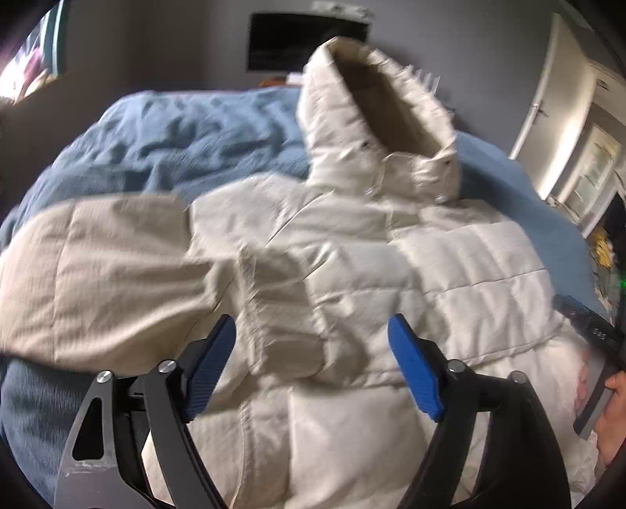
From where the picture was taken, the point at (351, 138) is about 11.9 in away.
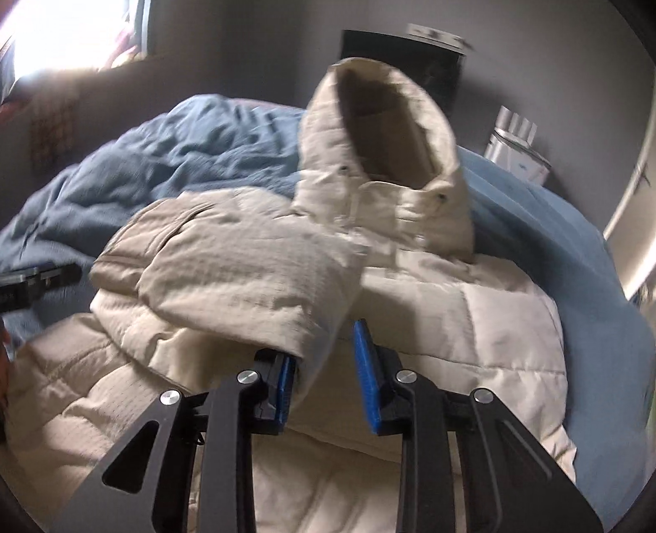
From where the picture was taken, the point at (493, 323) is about 9.0 in away.
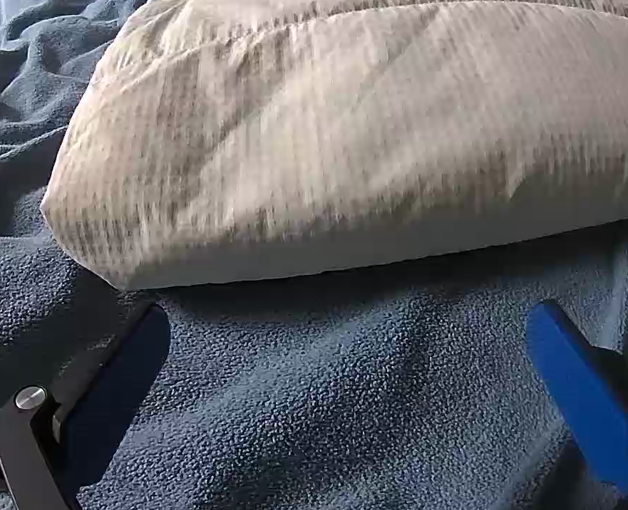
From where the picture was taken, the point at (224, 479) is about 5.5 in away.
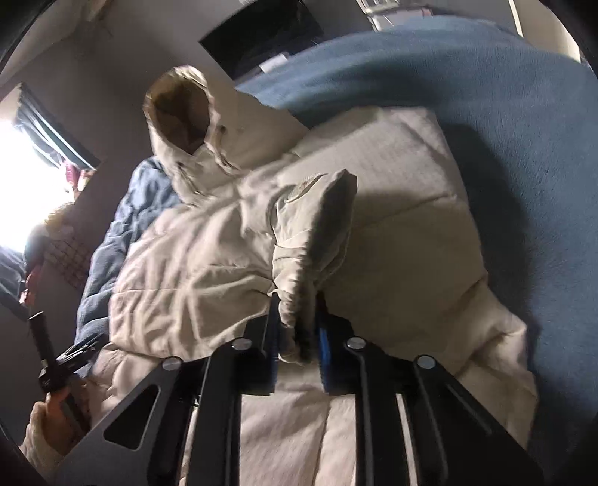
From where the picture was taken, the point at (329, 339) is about 3.2 in away.
